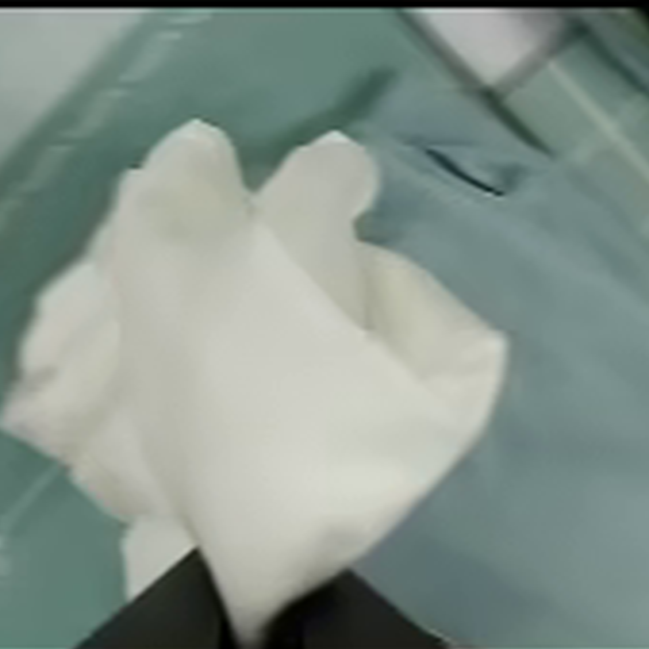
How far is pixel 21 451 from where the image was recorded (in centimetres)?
45.9

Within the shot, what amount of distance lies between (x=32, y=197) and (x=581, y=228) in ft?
0.902

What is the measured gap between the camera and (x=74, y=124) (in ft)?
1.487

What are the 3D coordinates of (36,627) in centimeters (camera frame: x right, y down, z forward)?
(-15.8, 16.7, 46.5)

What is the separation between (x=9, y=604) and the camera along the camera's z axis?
466mm

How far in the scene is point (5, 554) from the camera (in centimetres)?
46.6

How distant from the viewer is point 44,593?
464mm

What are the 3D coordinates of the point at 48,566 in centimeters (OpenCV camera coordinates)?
(-15.1, 13.2, 46.4)

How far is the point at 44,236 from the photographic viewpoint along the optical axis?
458mm

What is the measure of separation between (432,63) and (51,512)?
0.995 ft

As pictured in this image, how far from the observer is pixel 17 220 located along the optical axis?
45.8cm

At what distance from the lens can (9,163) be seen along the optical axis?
0.452 m

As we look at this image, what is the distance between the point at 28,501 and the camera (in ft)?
1.515

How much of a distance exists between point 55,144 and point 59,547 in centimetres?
21.5

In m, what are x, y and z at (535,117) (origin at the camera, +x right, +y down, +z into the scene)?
(0.100, -0.099, 0.439)

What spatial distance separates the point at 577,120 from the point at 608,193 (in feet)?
0.125

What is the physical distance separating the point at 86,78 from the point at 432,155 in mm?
179

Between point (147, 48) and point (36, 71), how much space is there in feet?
0.189
